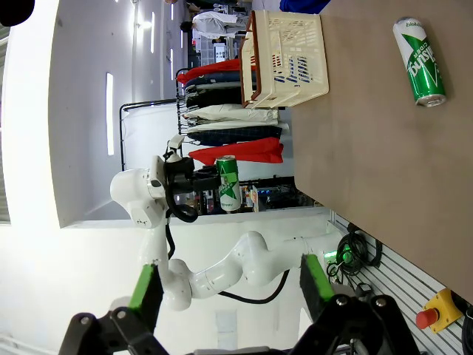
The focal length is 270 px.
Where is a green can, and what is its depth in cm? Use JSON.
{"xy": [228, 184], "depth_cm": 62.8}
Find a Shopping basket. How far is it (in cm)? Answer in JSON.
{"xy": [284, 55], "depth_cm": 66.6}
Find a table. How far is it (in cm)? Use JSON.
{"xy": [384, 148], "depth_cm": 46.8}
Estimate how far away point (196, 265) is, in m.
2.08
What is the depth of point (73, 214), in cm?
219.0
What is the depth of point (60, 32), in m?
1.84
